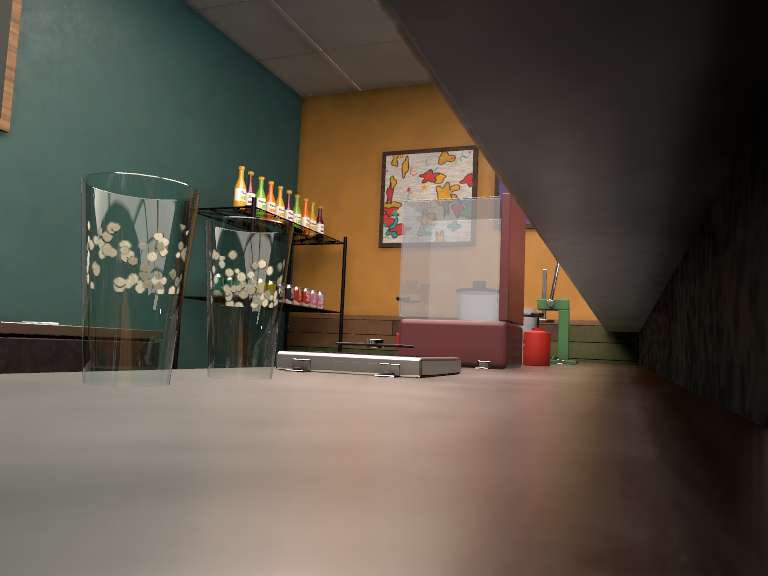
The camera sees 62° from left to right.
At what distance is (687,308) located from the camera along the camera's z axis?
81.6 centimetres

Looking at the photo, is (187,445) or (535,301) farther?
(535,301)

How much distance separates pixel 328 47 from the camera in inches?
147.03

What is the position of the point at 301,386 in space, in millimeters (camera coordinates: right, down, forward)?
(-68, 82, 530)

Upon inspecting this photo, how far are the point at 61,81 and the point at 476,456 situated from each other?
2858 millimetres

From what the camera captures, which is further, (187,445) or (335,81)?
(335,81)

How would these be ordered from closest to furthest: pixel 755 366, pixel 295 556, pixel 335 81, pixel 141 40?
1. pixel 295 556
2. pixel 755 366
3. pixel 141 40
4. pixel 335 81

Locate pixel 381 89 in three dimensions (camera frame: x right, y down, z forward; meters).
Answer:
(-0.017, -1.332, 4.289)

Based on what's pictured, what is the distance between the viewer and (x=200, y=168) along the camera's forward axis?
11.244 ft

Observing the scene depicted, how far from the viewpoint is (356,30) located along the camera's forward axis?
138.57 inches

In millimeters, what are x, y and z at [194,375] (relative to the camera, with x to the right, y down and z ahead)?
(-185, 86, 625)

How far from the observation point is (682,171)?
493mm

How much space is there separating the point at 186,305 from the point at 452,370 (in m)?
2.68

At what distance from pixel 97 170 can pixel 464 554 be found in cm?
298.1

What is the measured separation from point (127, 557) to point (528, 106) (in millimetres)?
337

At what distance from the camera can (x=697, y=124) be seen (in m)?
0.39

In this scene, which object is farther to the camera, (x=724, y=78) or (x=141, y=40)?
(x=141, y=40)

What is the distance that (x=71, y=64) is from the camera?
262.6 centimetres

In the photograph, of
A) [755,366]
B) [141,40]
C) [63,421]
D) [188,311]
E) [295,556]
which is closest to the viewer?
[295,556]

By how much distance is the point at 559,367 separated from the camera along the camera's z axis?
1.80 meters

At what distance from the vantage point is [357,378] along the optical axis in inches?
27.64

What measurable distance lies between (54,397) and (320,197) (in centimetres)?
408.1

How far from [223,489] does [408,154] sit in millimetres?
4106
